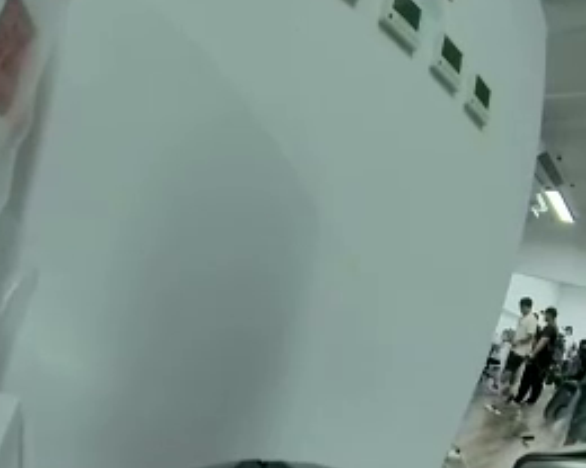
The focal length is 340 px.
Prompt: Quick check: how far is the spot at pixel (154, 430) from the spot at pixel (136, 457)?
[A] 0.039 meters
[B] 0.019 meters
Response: [A] 0.039 meters

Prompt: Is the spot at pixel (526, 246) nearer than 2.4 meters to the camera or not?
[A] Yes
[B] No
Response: [B] No

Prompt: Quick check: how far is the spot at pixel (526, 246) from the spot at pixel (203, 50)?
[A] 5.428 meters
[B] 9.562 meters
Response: [A] 5.428 meters

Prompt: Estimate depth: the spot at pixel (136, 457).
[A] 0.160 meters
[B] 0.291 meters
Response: [B] 0.291 meters

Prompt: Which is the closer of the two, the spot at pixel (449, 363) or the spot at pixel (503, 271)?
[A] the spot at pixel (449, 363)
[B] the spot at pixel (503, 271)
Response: [A] the spot at pixel (449, 363)

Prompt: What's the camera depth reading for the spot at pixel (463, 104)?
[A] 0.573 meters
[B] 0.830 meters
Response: [A] 0.573 meters

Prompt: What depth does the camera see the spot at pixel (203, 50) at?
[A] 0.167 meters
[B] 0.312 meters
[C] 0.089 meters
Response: [B] 0.312 meters

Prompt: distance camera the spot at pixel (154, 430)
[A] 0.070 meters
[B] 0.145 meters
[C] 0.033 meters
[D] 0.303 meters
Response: [D] 0.303 meters

